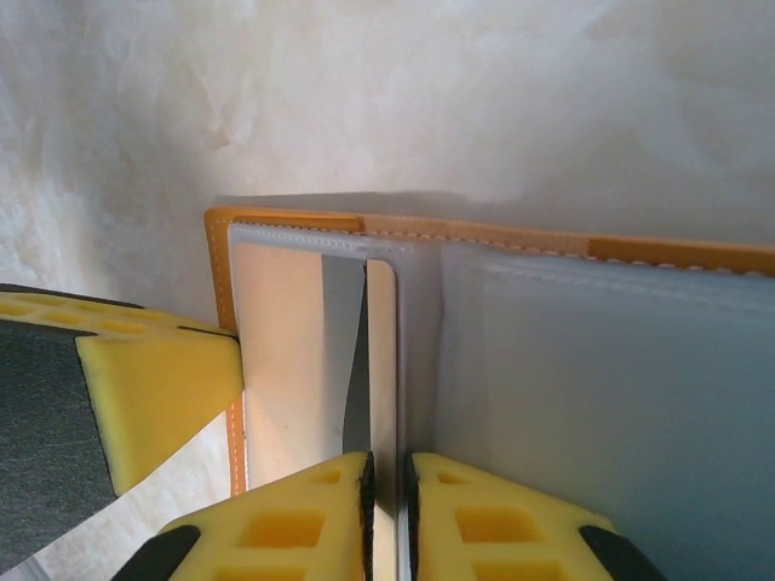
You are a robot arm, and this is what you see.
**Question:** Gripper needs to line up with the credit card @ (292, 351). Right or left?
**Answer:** Left

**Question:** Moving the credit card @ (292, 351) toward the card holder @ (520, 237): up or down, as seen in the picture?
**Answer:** Up

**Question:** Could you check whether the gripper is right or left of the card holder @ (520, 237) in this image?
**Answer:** Left

